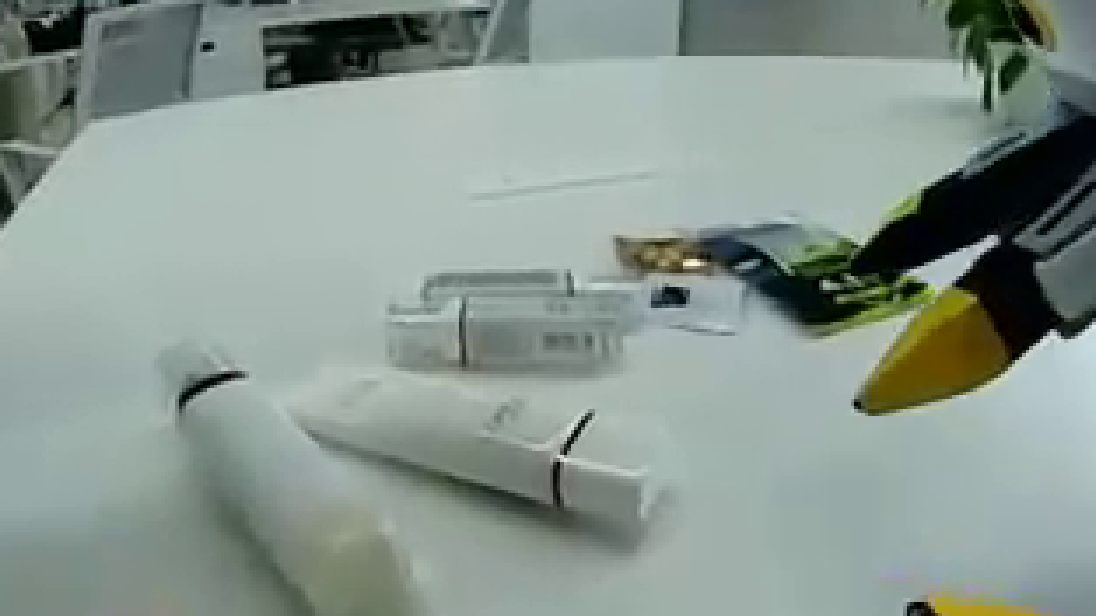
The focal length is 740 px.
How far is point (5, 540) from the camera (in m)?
0.245
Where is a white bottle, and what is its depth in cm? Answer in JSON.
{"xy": [267, 470], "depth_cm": 25.3}
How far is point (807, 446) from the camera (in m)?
0.325
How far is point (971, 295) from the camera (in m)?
0.193
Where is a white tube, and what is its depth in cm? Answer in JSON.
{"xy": [569, 460], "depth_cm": 27.8}
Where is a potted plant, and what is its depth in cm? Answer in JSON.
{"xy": [999, 29], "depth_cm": 91.7}
